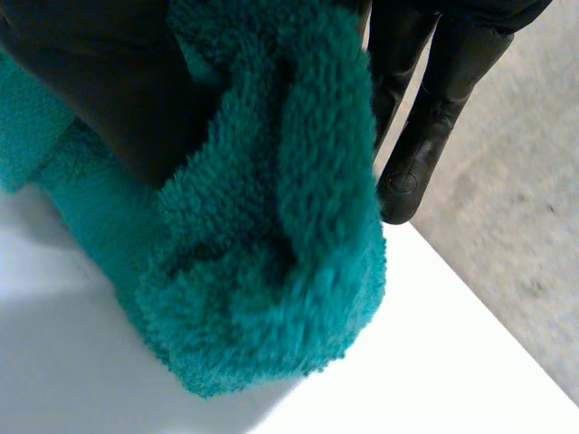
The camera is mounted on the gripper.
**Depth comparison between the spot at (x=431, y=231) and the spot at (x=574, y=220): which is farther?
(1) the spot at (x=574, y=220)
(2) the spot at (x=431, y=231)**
(2) the spot at (x=431, y=231)

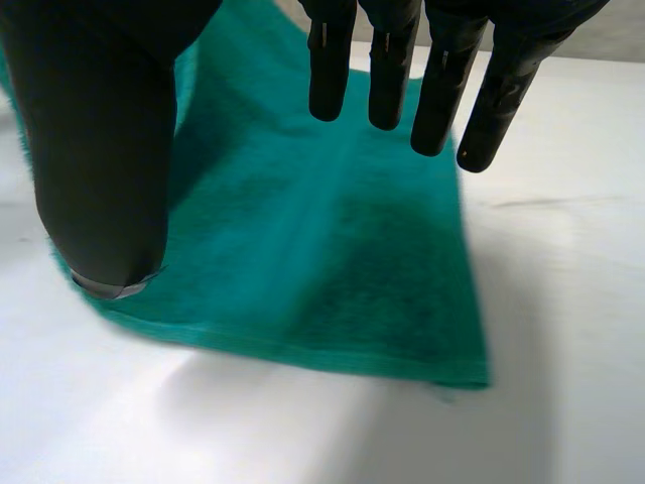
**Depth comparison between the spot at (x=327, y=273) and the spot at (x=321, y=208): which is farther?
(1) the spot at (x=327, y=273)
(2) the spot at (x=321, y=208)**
(2) the spot at (x=321, y=208)

